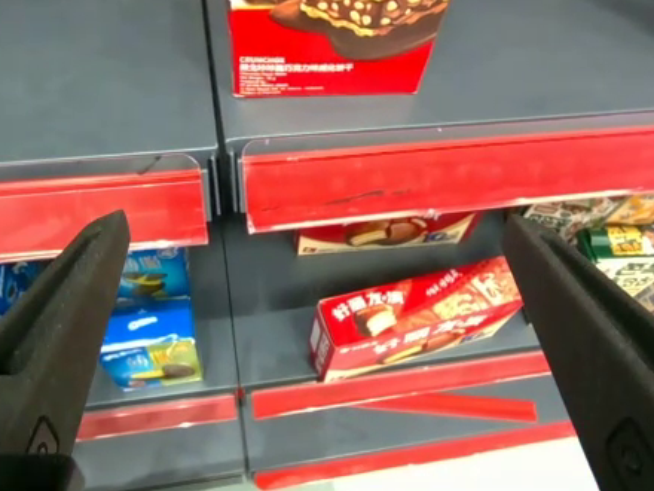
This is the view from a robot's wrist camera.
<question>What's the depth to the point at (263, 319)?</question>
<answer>0.608 metres</answer>
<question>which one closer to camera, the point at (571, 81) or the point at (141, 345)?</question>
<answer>the point at (571, 81)</answer>
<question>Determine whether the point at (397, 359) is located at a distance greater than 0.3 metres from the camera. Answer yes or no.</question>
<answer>yes</answer>
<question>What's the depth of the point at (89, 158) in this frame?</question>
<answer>0.213 metres</answer>
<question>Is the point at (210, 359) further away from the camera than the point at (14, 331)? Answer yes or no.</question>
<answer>yes</answer>
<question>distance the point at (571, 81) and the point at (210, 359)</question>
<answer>0.463 metres</answer>
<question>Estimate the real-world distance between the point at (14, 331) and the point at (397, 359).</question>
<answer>0.530 metres</answer>
